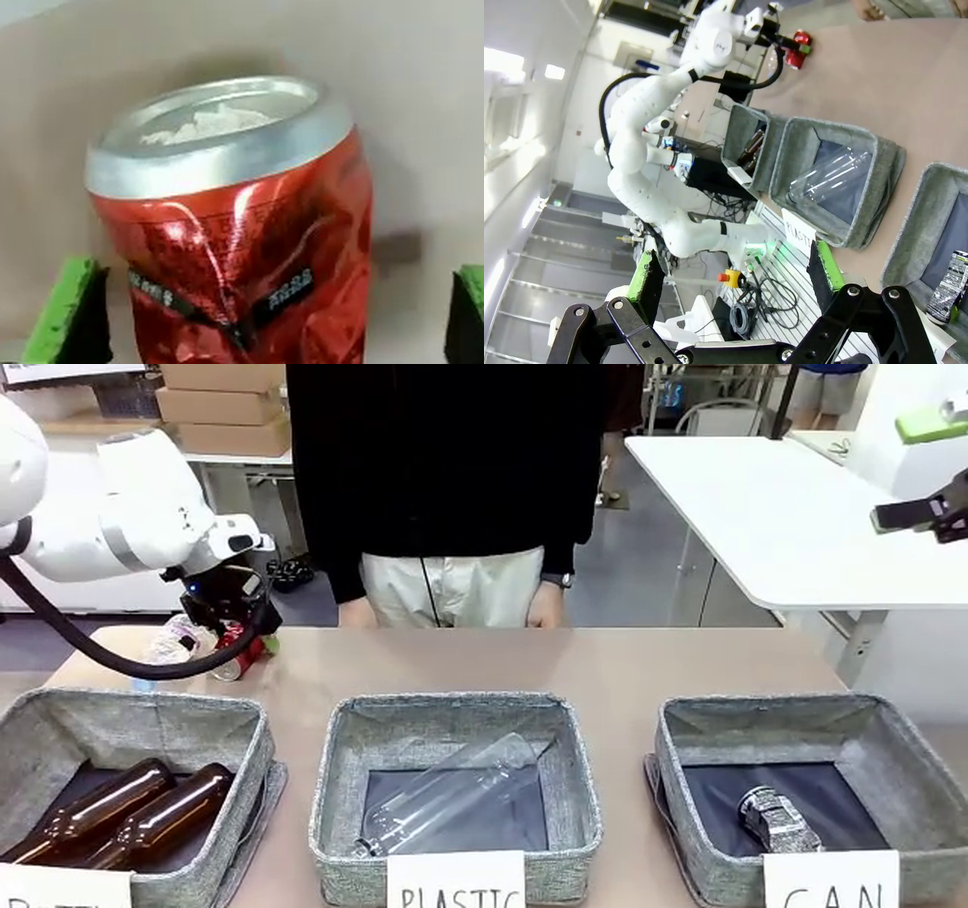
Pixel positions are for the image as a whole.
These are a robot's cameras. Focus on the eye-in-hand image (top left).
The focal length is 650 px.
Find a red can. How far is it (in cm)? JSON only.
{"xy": [235, 216], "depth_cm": 10.5}
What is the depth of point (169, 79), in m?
0.145
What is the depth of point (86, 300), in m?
0.123
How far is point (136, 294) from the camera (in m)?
0.120
